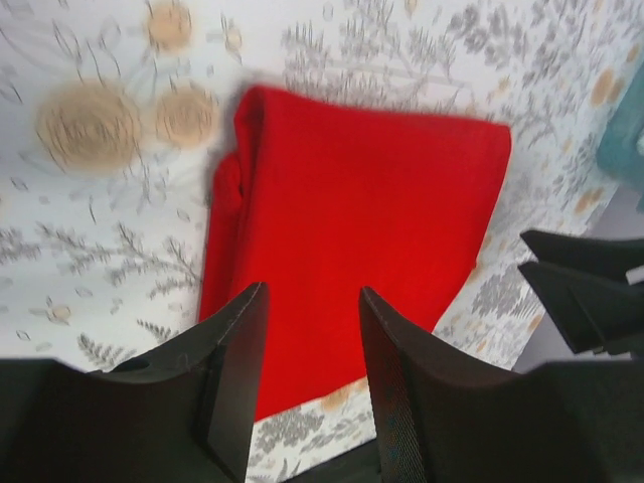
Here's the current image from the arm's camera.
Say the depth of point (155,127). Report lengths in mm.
approximately 182 millimetres
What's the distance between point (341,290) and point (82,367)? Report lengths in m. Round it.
approximately 0.16 metres
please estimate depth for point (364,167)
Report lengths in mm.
approximately 237 millimetres
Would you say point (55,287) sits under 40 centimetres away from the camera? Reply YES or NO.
YES
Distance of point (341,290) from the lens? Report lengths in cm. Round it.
approximately 27 centimetres
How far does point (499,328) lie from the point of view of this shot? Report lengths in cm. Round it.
approximately 59 centimetres
